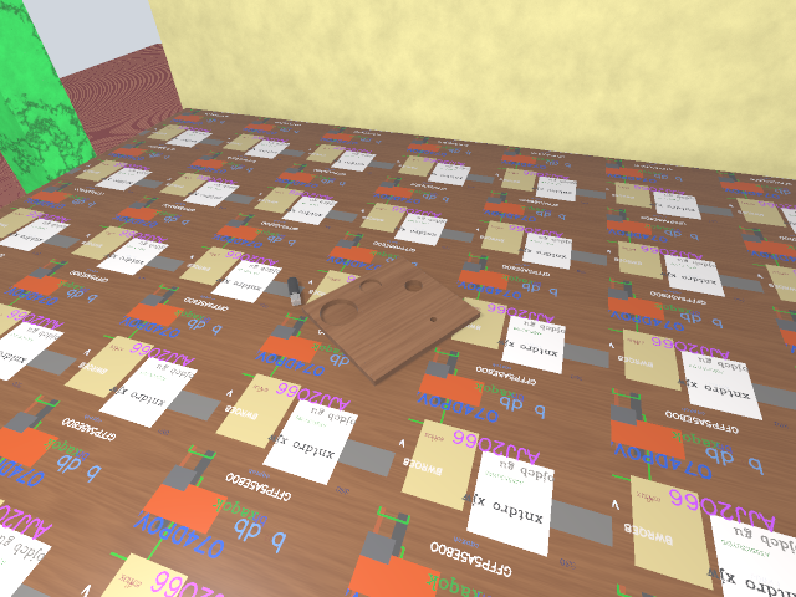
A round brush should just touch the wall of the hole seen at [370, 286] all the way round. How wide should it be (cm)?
About 2.9 centimetres

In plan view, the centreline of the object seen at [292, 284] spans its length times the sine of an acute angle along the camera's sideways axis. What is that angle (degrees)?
About 15°

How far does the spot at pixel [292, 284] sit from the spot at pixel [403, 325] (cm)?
About 16.1 centimetres

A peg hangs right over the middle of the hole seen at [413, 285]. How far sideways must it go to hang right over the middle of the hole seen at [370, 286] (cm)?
About 5.6 centimetres

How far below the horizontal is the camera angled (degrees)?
About 42°

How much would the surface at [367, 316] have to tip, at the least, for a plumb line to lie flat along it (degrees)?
About 90°

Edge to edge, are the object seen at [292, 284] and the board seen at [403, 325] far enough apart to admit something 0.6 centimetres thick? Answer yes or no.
Yes

